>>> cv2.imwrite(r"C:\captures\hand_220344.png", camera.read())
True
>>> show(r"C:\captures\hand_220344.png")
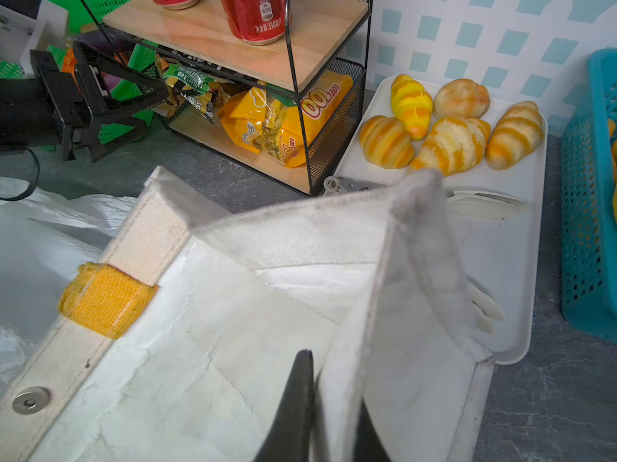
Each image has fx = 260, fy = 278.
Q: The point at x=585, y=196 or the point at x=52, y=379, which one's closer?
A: The point at x=52, y=379.
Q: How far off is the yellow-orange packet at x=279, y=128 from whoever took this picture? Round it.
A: 0.34m.
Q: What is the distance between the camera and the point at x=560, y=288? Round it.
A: 0.28m.
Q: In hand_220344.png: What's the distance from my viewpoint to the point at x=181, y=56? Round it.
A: 0.29m.
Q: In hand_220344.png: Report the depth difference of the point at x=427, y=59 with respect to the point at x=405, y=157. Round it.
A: 0.05m.
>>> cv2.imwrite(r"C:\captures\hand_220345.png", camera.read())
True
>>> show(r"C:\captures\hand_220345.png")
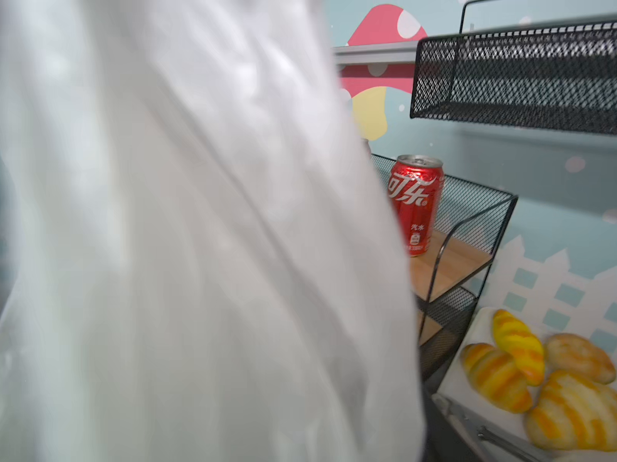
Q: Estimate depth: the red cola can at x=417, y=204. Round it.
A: 0.30m.
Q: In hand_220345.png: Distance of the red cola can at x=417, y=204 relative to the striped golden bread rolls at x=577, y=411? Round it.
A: 0.30m.
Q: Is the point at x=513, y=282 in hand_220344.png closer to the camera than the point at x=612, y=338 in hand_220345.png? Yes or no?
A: Yes.
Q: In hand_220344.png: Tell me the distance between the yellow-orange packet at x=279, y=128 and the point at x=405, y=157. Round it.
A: 0.18m.
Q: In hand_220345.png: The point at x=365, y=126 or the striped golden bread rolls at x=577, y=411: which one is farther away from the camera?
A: The point at x=365, y=126.
